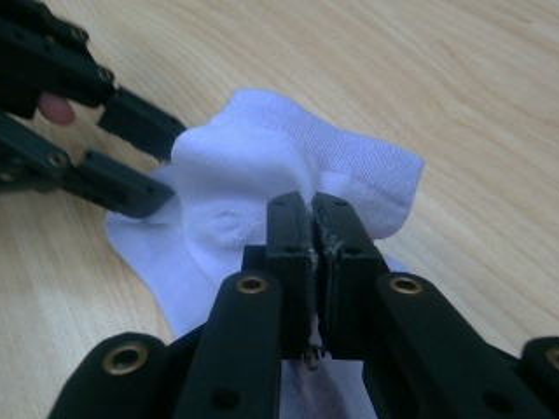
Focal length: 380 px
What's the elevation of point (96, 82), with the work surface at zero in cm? About 5.1 cm.
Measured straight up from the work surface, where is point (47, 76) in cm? About 5.8 cm.
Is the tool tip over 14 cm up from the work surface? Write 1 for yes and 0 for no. 0.
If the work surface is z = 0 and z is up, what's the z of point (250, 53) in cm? About 0.0 cm.
